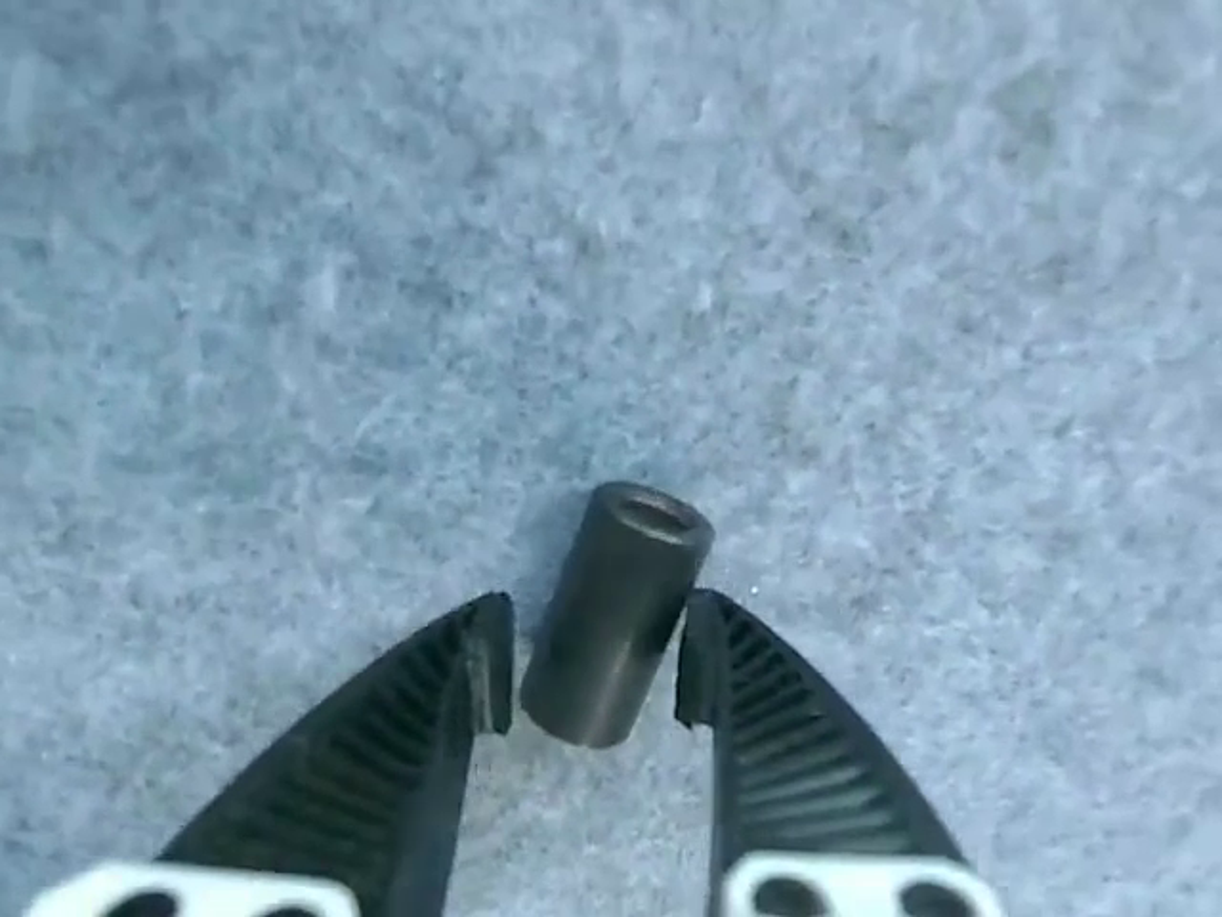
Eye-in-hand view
Question: Could a parallel gripper set to 3 cm close around the dark sleeve? Reply YES or NO.
Answer: YES

Question: The dark sleeve, length end to end?
Answer: 3.6 cm

Question: what depth is the dark sleeve at
Answer: 11.4 cm

